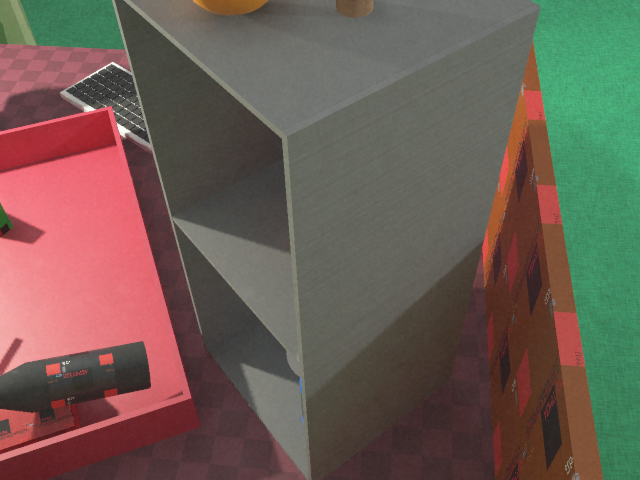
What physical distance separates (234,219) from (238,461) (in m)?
0.313

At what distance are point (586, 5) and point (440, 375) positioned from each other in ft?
8.779

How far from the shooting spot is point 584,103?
8.488 feet

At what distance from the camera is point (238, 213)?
2.453 feet

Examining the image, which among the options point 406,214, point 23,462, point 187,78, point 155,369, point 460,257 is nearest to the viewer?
point 406,214

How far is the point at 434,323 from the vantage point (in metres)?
0.756

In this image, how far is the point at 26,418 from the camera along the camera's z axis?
0.840 metres

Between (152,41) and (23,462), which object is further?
(23,462)

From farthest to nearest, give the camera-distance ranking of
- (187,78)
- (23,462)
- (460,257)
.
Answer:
(23,462) > (460,257) > (187,78)

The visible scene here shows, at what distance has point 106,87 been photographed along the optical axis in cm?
133.5

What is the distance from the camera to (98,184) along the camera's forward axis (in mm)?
1173

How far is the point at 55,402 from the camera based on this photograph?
811mm

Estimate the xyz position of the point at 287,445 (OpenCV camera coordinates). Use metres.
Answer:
(-0.040, 0.254, 0.855)

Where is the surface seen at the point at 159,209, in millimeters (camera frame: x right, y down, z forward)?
(-264, -50, 1136)

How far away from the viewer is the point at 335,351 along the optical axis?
642 millimetres

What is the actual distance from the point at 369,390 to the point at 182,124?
344 millimetres

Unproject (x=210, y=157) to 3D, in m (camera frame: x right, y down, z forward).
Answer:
(-0.116, -0.087, 0.730)

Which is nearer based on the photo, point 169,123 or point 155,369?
point 169,123

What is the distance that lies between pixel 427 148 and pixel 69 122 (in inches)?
33.09

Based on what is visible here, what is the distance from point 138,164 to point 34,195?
178 millimetres

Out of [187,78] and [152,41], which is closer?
[152,41]

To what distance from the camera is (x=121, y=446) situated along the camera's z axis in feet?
2.776

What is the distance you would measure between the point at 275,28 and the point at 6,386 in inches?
21.56
